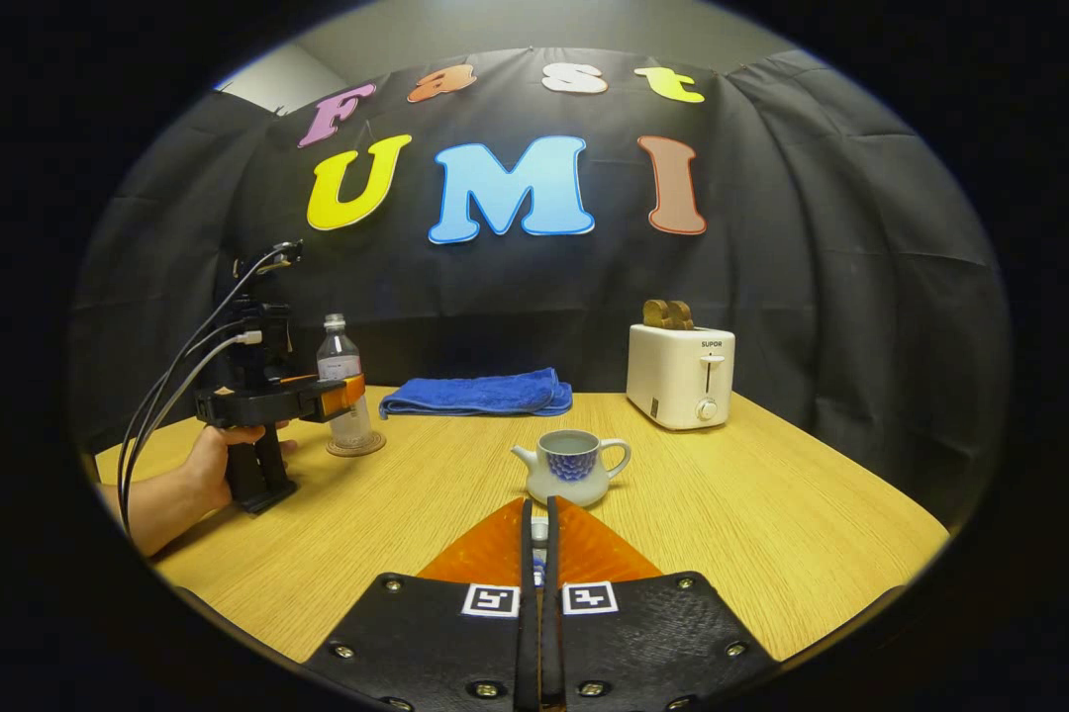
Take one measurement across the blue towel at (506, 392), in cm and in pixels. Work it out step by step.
Actual size ≈ 34.9 cm
Edges: (389, 394), (571, 391)
Size in pixels = √((571 − 389)² + (394 − 391)²) = 182 px
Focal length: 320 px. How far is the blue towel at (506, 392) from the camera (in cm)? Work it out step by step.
Depth = focal length × actual size / size in pixels = 320 × 34.9 / 182 = 61.4 cm
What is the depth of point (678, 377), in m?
0.422
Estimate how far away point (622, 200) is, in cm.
58.3
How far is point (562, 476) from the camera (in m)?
0.258
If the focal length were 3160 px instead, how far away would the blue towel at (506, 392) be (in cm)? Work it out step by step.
Depth = focal length × actual size / size in pixels = 3160 × 34.9 / 182 = 606.0 cm
